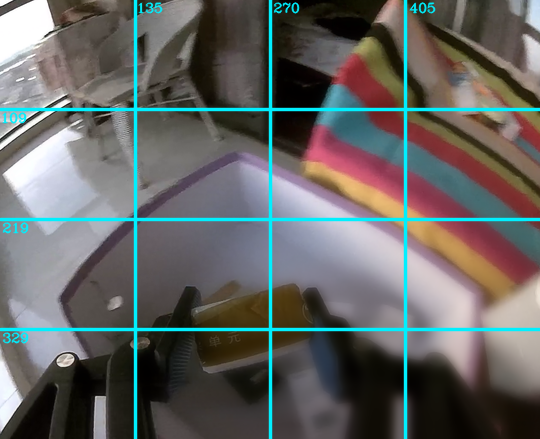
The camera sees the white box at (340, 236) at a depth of 250 millimetres.
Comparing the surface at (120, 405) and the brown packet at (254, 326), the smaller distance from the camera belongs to the surface at (120, 405).
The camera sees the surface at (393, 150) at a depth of 235 millimetres.
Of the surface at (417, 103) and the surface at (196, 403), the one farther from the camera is the surface at (417, 103).
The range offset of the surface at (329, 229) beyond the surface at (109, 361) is 194 millimetres.
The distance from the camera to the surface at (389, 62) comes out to 279 millimetres.
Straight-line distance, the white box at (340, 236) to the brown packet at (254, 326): 172 millimetres.
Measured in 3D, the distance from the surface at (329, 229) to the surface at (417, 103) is 239 millimetres.
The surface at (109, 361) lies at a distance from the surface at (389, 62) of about 393 millimetres.
